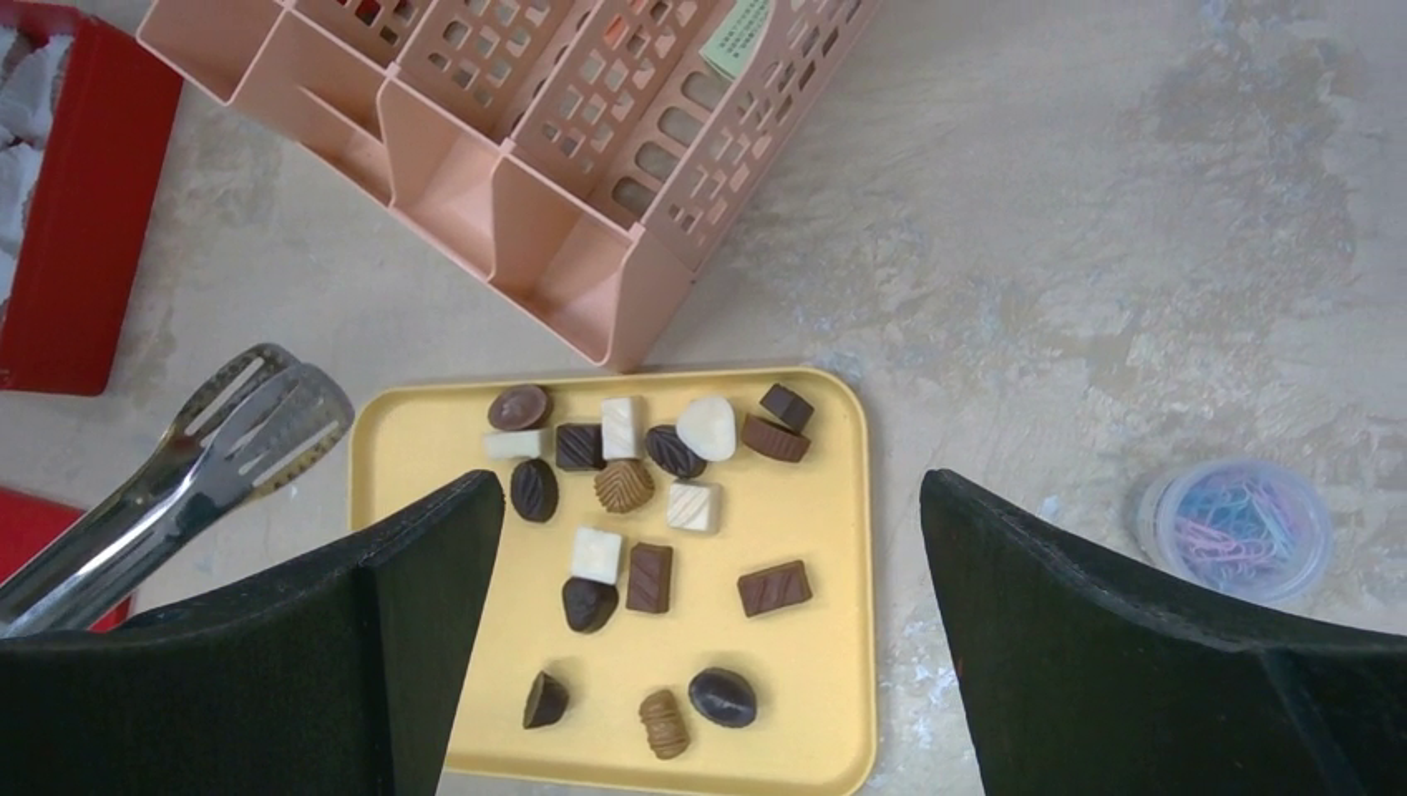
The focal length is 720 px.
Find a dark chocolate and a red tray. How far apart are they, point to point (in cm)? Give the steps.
Dark chocolate: at (720, 689), depth ≈ 36.2 cm
Red tray: at (120, 95), depth ≈ 46.9 cm
Difference across the image ≈ 52.6 cm
Depth difference = 46.9 - 36.2 = 10.7 cm
Straight-line distance = √(difference across the image² + depth difference²) = √(52.6² + 10.7²) = 53.7 cm
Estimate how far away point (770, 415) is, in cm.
38.1
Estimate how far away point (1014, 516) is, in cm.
11.2
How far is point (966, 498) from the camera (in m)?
0.124
